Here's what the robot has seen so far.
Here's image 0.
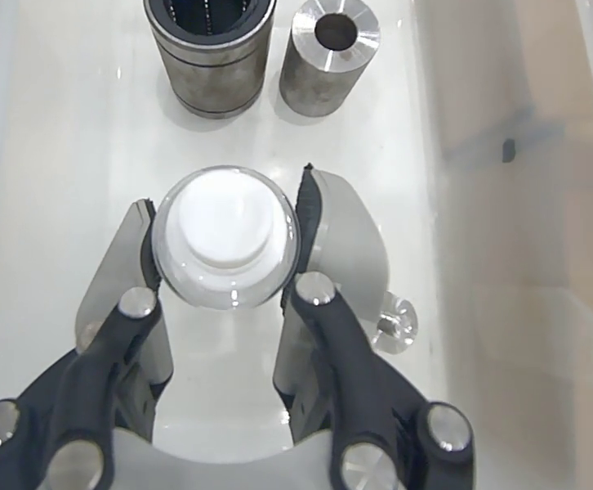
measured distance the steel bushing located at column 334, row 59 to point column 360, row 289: 10.3 cm.
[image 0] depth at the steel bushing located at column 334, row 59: 16.1 cm.
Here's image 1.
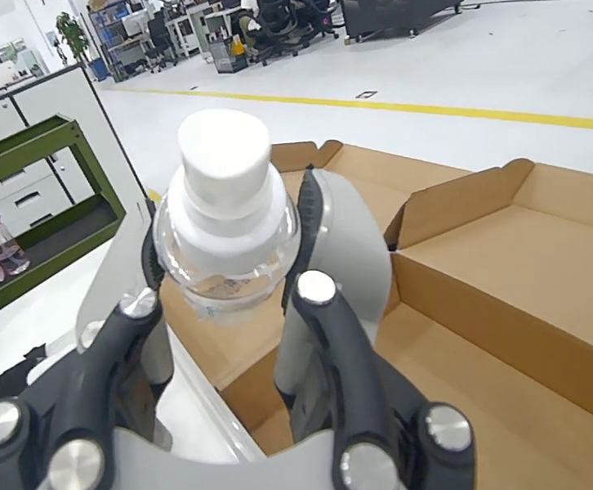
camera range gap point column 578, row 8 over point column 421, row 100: 65.0 cm.
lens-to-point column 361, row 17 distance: 369.2 cm.
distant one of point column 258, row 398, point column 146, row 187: Point column 146, row 187.
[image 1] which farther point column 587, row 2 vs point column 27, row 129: Point column 587, row 2.
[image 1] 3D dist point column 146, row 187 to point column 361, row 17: 273.7 cm.
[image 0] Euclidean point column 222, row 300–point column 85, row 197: 12.5 cm.
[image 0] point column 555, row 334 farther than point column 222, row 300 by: 4.9 cm.
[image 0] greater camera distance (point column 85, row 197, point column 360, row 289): Point column 85, row 197.
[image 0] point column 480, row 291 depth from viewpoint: 18.8 cm.
